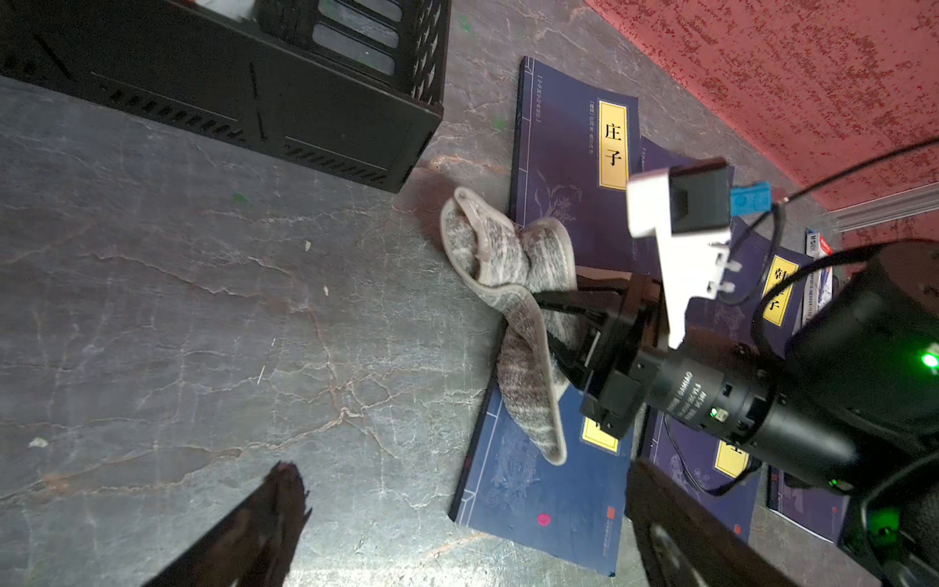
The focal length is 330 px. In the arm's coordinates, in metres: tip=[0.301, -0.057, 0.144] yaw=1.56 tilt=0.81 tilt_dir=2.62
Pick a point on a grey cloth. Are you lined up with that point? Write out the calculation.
Grey cloth: pixel (510, 261)
Spot straight below the gripper: (372, 417)
Gap right in the picture ≈ 0.077 m
Gap up in the picture ≈ 0.095 m
Picture right, in the arm's axes = (cos(yaw), sin(yaw)) = (cos(1.56), sin(1.56)) = (0.011, 1.000)
Picture up, in the arm's axes = (-sin(yaw), cos(yaw)) = (-1.000, 0.011)
Move = gap right * picture right + gap up * picture up = 0.077 * (0.011, 1.000) + 0.095 * (-1.000, 0.011) = (-0.094, 0.078) m
New position = tip + move = (0.301, -0.057) + (-0.094, 0.078) = (0.207, 0.021) m
Distance to move = sqrt((-0.094)^2 + 0.078^2) = 0.122 m
Lined up (within 0.02 m)? 0.122 >= 0.02, so no
